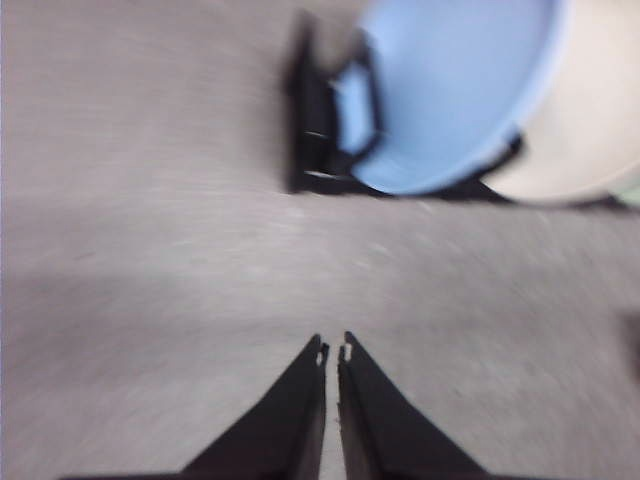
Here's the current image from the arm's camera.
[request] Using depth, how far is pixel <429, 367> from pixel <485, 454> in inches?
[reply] The segment joining pixel <429, 367> and pixel <485, 454> has a length of 2.8 in.
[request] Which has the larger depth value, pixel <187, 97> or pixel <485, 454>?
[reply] Comparing pixel <485, 454> and pixel <187, 97>, the more distant object is pixel <187, 97>.
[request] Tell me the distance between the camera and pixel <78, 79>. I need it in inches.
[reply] The distance between the camera and pixel <78, 79> comes out to 14.3 in.
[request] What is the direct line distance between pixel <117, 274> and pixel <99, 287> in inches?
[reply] The segment joining pixel <117, 274> and pixel <99, 287> has a length of 0.5 in.
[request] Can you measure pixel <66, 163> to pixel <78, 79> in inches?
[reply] The segment joining pixel <66, 163> and pixel <78, 79> has a length of 3.1 in.
